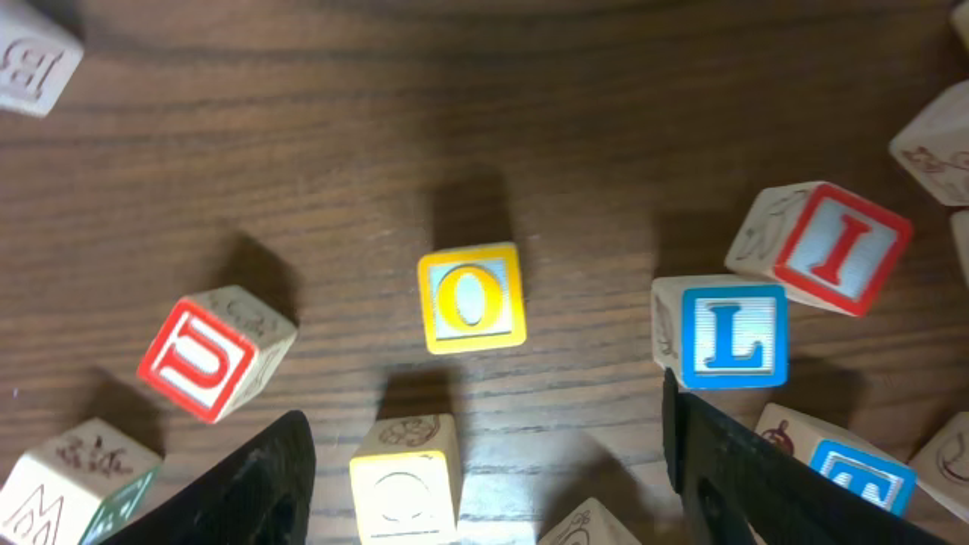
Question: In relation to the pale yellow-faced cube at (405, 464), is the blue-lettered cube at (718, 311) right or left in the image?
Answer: right

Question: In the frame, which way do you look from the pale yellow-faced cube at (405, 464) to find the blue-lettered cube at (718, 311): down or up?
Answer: up

